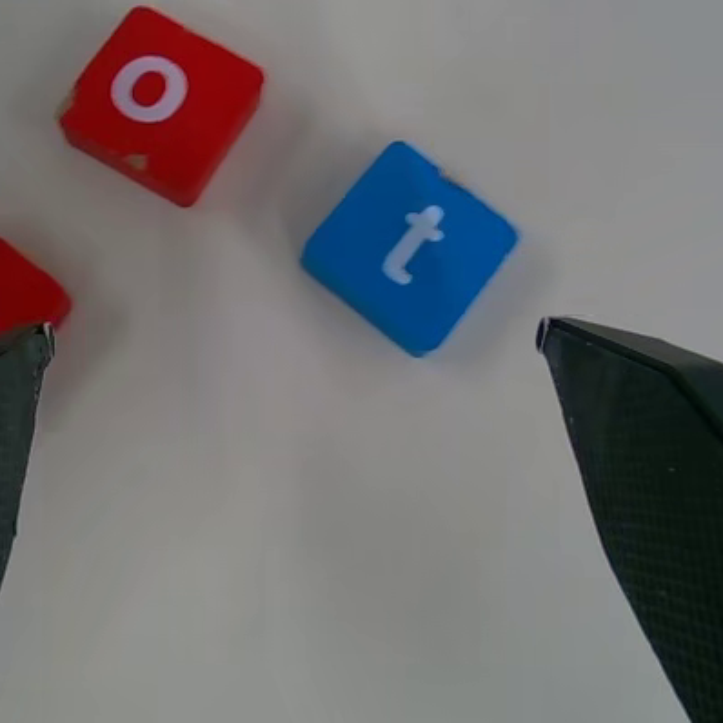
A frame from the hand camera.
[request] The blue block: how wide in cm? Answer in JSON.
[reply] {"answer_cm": 3.4}
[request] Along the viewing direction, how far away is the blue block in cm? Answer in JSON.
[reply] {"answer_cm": 14.9}
